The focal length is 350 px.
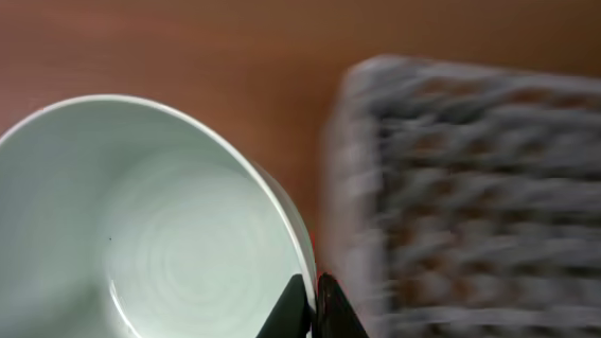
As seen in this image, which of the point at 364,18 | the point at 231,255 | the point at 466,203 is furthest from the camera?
the point at 364,18

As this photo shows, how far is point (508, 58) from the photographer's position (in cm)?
46.8

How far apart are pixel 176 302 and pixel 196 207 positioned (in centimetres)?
4.3

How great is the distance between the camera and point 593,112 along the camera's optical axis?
37.1 centimetres

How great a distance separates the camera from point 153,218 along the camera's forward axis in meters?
0.152

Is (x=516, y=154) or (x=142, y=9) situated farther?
(x=142, y=9)

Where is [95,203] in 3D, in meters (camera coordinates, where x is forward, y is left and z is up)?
(0.156, 0.092, -0.016)

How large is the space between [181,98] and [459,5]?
1.323ft

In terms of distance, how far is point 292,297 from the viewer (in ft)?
0.252

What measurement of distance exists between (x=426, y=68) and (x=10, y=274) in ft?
1.100

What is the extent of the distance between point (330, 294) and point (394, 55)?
1.467 ft

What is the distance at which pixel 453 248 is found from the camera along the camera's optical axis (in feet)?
1.118

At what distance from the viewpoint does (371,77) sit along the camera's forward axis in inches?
12.35

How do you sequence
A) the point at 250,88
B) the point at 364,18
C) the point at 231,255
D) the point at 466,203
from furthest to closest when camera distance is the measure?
the point at 364,18 > the point at 250,88 > the point at 466,203 > the point at 231,255

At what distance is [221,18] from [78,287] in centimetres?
38.7

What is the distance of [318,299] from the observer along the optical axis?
0.082 m

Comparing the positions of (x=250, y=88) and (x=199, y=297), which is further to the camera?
(x=250, y=88)

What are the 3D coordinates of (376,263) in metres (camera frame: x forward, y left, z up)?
(0.325, -0.073, -0.089)

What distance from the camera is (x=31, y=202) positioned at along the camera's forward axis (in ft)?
0.490

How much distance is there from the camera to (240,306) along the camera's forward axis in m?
0.146

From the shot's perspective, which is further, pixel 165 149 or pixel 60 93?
pixel 60 93

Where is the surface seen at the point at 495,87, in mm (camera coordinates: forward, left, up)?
(340, -198, 83)

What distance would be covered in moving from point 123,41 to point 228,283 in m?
0.398
